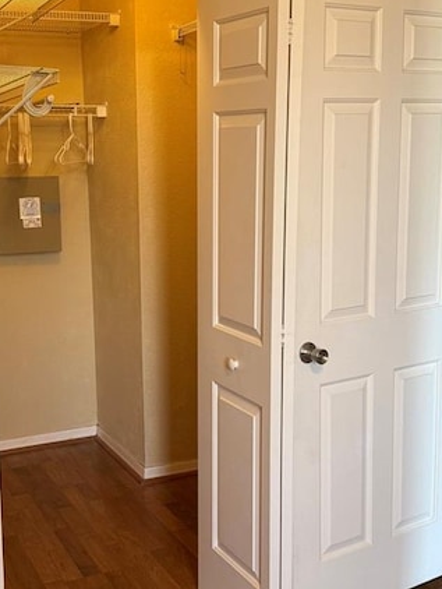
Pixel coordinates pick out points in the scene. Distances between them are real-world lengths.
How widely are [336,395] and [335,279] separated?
0.37m

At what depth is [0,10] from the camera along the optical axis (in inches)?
151

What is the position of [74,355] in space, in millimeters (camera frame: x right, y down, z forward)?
(-811, 336, 4467)

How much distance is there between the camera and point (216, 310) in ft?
8.91

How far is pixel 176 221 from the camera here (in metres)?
3.96

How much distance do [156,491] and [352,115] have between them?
7.07ft

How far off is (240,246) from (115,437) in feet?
7.01

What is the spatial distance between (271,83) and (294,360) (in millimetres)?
818

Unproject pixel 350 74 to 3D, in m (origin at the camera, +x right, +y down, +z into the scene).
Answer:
(0.38, -0.66, 2.48)

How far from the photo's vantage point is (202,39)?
104 inches

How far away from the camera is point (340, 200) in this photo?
99.5 inches

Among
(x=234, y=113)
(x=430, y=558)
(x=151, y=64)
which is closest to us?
(x=234, y=113)

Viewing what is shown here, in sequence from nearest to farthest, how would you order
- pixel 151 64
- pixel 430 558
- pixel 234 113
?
pixel 234 113
pixel 430 558
pixel 151 64

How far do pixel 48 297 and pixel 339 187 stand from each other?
227cm

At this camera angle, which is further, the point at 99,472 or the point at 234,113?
the point at 99,472

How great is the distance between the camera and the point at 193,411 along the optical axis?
414 centimetres

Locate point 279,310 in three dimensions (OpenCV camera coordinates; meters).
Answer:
(0.17, 0.05, 2.42)

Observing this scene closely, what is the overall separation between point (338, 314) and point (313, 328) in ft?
0.38

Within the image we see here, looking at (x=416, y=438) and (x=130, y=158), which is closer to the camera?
(x=416, y=438)

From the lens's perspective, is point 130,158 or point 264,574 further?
point 130,158

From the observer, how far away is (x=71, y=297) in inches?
174

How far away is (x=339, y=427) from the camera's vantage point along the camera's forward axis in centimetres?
266

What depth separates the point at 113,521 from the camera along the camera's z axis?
141 inches
